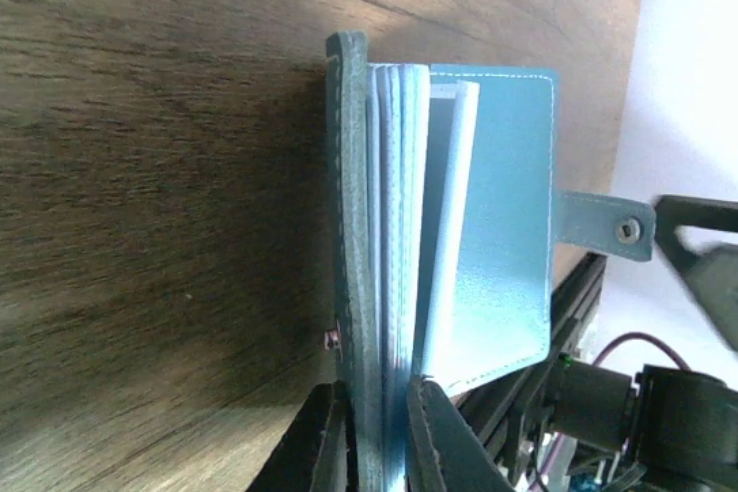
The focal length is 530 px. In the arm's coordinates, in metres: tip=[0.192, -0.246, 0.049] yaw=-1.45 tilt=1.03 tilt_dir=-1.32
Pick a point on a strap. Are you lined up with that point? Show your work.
Strap: at (605, 224)
Where the gripper would land if lowered vertically: (209, 348)
Error right in the picture ≈ 0.141 m
Error up in the picture ≈ -0.005 m (measured parallel to the ground, though from here the point appears above the landing spot)
Picture right, in the arm's axes = (cos(yaw), sin(yaw)) = (cos(-1.45), sin(-1.45)) = (0.121, -0.993)
Picture up, in the arm's axes = (-sin(yaw), cos(yaw)) = (0.993, 0.121)
Move = error right × picture right + error up × picture up = 0.141 × (0.121, -0.993) + (-0.005) × (0.993, 0.121) = (0.012, -0.141) m
Target = tip + move = (0.192, -0.246) + (0.012, -0.141) = (0.204, -0.387) m
Length of the move = √(0.012² + (-0.141)²) = 0.142 m
Lined up (within 0.02 m)? 0.142 ≥ 0.02, so no
